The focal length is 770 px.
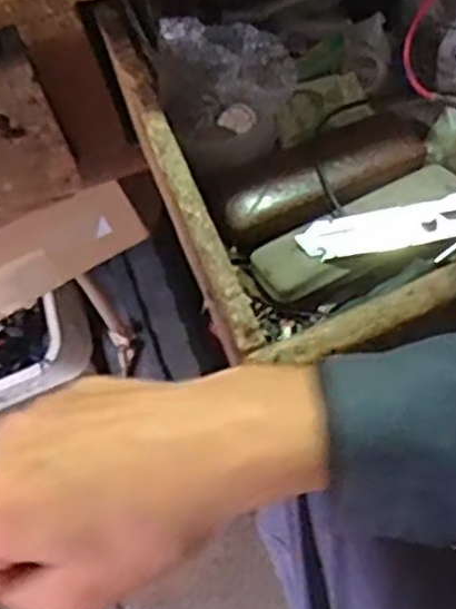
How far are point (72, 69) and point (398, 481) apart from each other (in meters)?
0.38

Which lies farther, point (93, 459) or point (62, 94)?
point (62, 94)

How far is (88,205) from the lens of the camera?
0.79m

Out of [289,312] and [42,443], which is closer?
[42,443]

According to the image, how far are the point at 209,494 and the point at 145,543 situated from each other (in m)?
0.03

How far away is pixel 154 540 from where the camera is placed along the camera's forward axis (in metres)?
0.28

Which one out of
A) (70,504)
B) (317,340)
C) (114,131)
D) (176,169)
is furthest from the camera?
(114,131)

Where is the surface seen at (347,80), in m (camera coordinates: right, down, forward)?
(0.090, -0.168, 0.564)

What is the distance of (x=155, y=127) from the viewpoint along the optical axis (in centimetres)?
45.9

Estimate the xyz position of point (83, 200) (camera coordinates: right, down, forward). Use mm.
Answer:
(-145, -105, 789)

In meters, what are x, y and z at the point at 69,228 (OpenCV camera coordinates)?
(-0.162, -0.078, 0.802)

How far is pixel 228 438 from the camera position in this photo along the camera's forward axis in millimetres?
282

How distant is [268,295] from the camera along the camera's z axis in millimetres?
480

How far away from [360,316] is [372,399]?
10.3 centimetres

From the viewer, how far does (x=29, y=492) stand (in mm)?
288

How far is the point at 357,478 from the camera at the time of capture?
0.28 m

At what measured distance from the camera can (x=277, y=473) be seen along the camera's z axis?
0.901 feet

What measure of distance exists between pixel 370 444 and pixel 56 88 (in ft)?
1.24

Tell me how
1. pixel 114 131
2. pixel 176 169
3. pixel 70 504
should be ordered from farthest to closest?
pixel 114 131 → pixel 176 169 → pixel 70 504

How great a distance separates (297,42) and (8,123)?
0.21m

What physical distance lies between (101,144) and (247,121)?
0.14m

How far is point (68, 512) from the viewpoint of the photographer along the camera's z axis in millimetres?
284

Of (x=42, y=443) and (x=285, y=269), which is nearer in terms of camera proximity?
(x=42, y=443)
